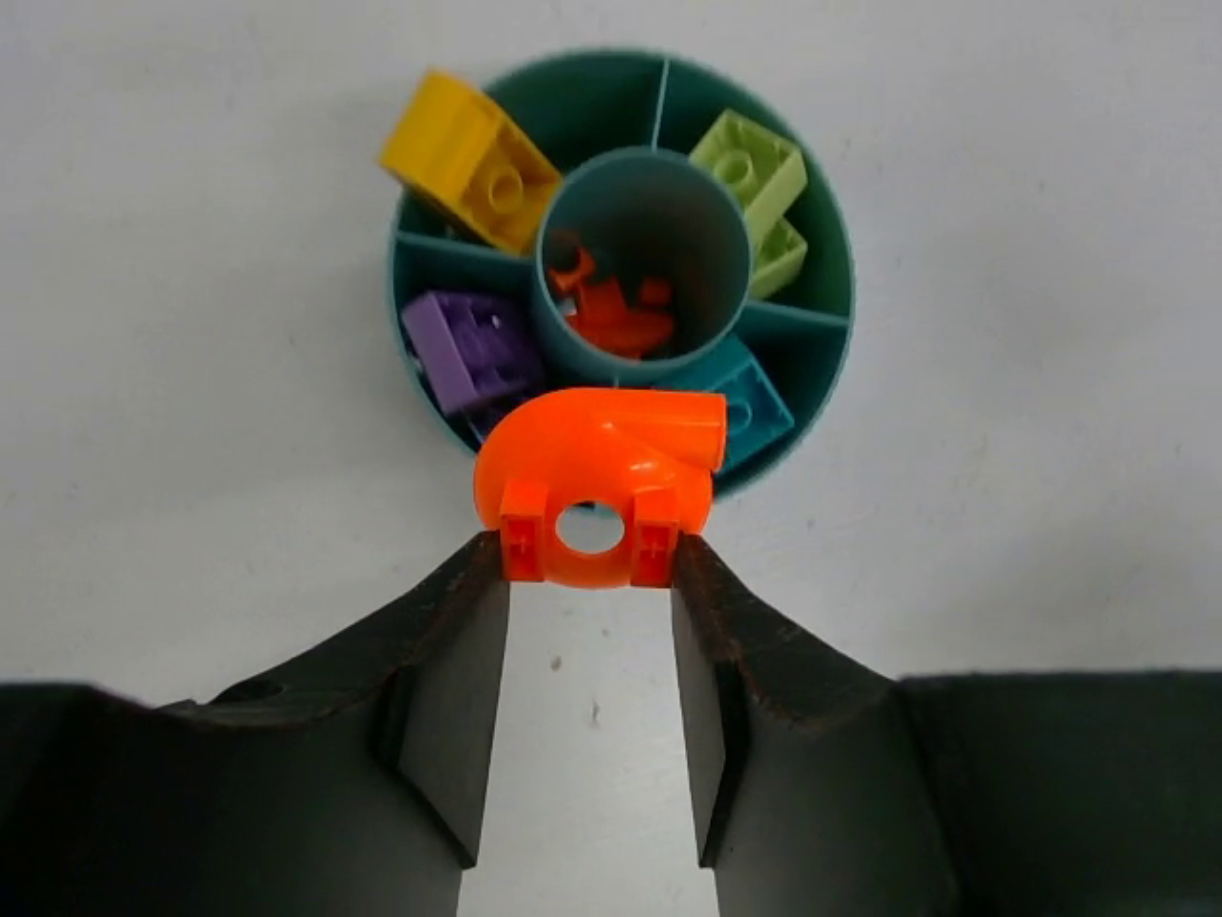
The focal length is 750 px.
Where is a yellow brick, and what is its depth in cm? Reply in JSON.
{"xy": [472, 161], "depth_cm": 21.3}
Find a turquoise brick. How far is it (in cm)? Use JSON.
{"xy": [758, 405], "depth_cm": 24.0}
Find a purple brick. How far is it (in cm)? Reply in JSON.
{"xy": [474, 352], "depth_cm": 22.8}
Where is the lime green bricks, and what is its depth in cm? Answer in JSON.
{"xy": [749, 182], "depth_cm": 24.2}
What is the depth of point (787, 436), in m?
0.247
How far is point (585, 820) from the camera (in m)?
0.320
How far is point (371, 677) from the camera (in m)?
0.079
